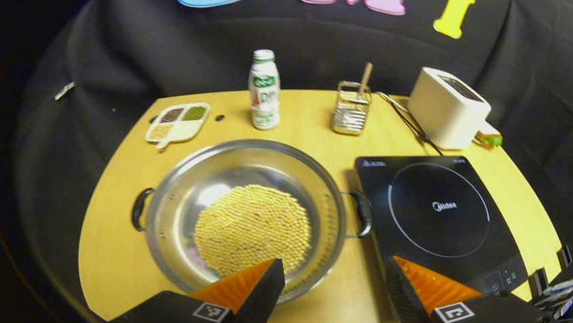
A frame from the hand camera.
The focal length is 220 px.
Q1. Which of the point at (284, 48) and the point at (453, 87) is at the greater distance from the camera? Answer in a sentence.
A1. The point at (284, 48) is further.

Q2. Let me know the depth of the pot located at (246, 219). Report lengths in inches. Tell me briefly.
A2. Maybe 13in.

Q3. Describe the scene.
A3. A wide steel pot holding many small yellow pieces sits on a light wooden table, with a black Midea cooktop to its right. Behind them are a small sectioned tray, a white and green bottle, a metal holder with a wooden stick and a white boxy appliance. Orange and black gripper fingers reach in from the bottom, and dark fabric surrounds the table.

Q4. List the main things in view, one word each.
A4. Pot, cooktop, bottle, tray, table.

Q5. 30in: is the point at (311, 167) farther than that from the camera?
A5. No

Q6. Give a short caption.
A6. A robot gripper reaches over a table set with a steel pot and a black cooktop.

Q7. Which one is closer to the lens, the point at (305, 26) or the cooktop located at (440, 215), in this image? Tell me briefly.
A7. Going with the cooktop located at (440, 215).

